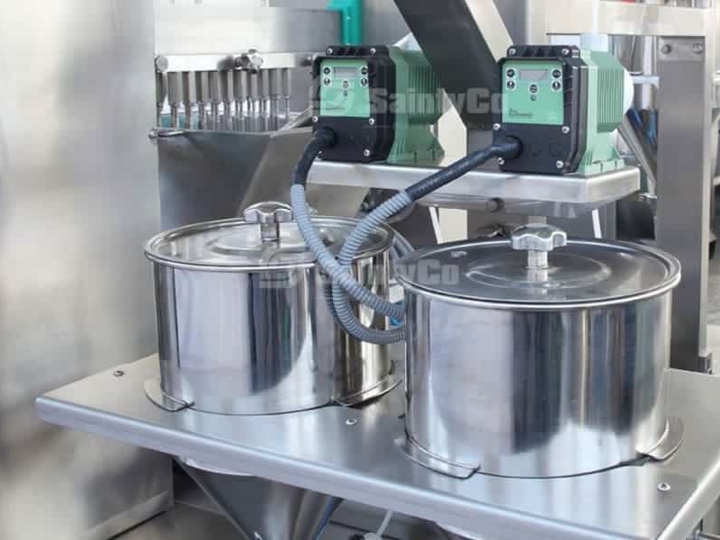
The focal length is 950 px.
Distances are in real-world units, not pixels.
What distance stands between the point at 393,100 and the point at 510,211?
0.30m

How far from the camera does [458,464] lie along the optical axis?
0.95 meters

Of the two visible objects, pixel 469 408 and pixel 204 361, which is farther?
pixel 204 361

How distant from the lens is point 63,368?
4.77ft

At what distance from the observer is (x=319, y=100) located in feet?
3.62

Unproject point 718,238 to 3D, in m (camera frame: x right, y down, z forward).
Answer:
(2.13, -0.18, 5.63)

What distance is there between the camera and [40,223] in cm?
138

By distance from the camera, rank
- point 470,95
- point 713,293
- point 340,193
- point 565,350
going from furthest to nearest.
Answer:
point 713,293, point 340,193, point 470,95, point 565,350

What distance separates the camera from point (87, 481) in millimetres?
1518

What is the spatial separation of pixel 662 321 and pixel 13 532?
99 centimetres

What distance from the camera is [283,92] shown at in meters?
1.74

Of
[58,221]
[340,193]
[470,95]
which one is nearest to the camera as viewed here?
[470,95]

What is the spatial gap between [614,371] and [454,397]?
16 centimetres

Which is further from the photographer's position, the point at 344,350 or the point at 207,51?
the point at 207,51

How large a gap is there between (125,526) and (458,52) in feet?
3.31

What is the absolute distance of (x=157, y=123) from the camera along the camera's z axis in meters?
1.54

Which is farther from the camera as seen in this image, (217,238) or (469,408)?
(217,238)

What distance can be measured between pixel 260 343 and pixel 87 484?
60 centimetres

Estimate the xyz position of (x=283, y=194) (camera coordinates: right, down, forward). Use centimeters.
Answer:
(-14, -13, 167)

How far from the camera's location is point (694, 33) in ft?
4.99

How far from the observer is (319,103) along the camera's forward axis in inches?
43.6

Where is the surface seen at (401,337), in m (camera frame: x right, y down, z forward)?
(0.05, 0.08, 1.11)

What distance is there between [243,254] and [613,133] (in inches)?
17.7
